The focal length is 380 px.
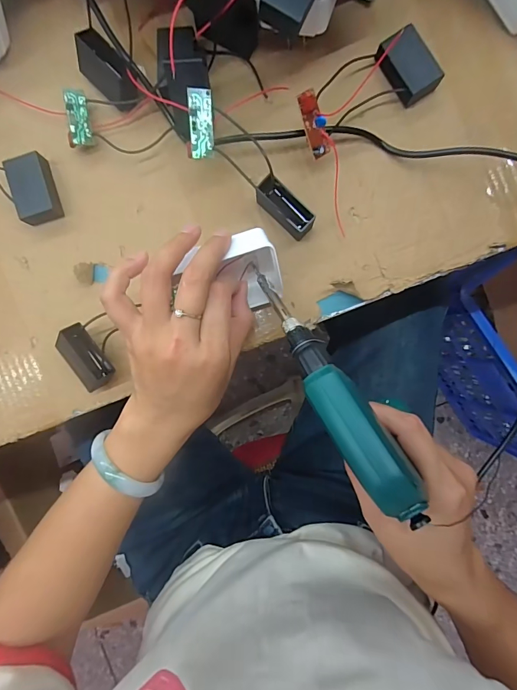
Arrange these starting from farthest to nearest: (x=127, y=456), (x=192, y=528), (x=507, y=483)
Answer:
(x=507, y=483) > (x=192, y=528) > (x=127, y=456)

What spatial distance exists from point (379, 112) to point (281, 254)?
13.9 centimetres

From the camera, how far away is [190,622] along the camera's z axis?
25.0 centimetres

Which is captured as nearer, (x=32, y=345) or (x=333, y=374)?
(x=333, y=374)

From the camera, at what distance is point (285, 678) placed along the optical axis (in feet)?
0.703

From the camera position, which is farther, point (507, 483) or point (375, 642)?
point (507, 483)

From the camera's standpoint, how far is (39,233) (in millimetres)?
313

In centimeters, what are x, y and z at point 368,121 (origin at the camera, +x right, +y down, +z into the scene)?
(9.0, -18.2, 30.9)

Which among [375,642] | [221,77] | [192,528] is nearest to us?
[375,642]

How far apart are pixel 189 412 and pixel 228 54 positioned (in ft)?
0.954

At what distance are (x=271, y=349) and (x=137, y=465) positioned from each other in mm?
799

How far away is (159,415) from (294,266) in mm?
159

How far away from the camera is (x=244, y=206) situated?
0.311 meters

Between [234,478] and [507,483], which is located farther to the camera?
[507,483]

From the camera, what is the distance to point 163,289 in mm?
234

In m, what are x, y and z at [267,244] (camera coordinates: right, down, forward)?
(0.006, -0.069, 0.259)

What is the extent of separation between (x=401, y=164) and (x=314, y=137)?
8.0 centimetres

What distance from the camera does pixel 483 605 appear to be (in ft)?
0.868

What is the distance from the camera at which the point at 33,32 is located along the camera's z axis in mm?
307

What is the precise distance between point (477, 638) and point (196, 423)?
267mm

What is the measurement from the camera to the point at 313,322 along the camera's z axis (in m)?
0.310

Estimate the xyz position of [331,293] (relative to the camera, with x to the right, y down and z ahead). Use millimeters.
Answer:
(60, -42, 310)

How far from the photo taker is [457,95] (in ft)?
0.998
